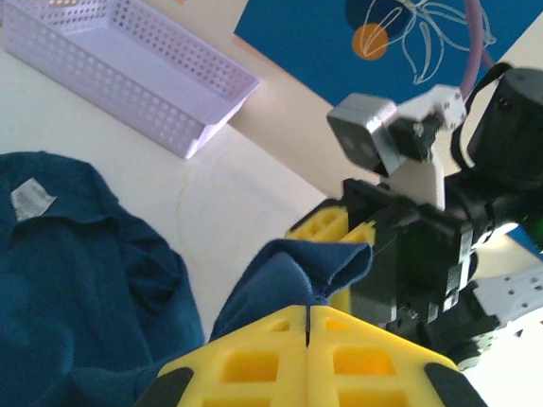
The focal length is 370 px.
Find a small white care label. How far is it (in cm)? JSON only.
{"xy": [31, 198], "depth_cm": 39.3}
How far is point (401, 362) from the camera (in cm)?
6.5
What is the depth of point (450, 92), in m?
0.197
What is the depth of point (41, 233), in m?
0.350
